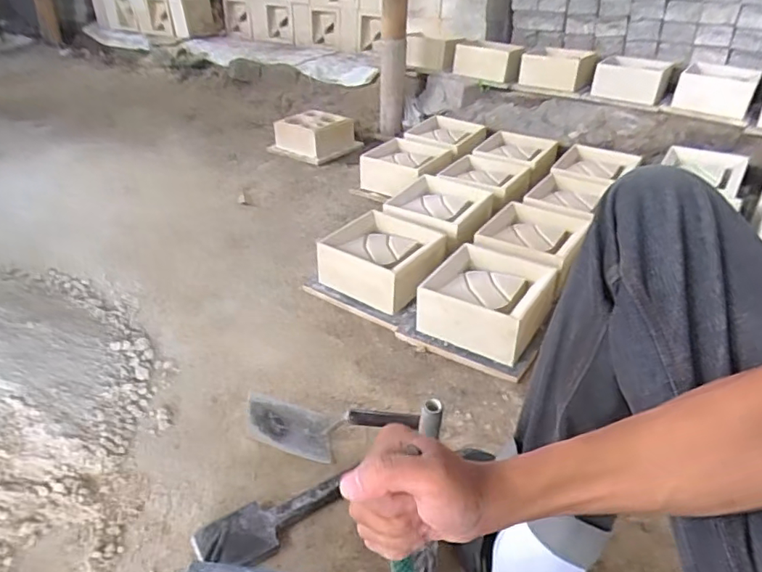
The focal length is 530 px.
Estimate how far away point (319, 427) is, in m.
0.774
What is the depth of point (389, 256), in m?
1.127
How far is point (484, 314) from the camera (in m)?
1.000
